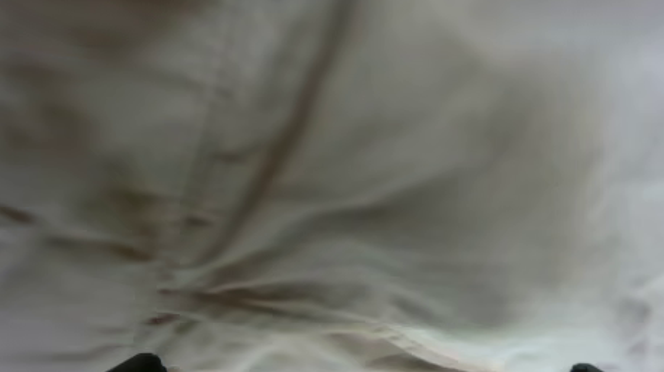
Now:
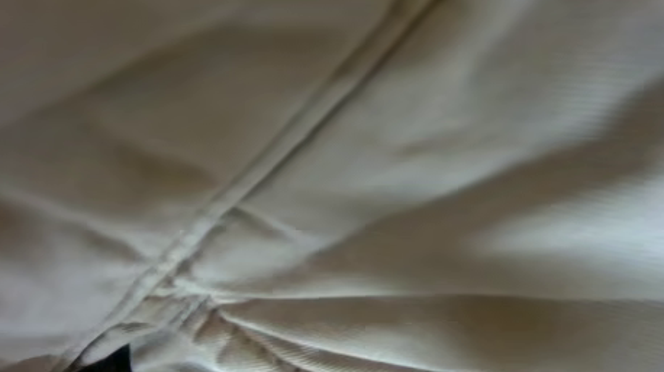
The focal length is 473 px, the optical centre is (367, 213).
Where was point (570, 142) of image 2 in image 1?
[226, 206]
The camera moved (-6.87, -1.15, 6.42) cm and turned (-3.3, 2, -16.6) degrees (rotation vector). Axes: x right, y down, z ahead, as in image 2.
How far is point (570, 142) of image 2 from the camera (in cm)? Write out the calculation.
In image 1: (226, 206)
Lens distortion: small
Without the rotation = (226, 206) rotated by (3.3, -2, 16.6) degrees = (219, 136)
Disparity in x = 219 - 570 = -351 px
Pixels from centre = 219 - 367 = -148 px
Depth = (focal length * move right - pixels from centre * move ahead) / disparity = (473 * (-6.87) - (-148) * 6.42) / (-351) = (-3249.51 - (-950.16)) / (-351) = -2299.35 / (-351) = 6.6 cm
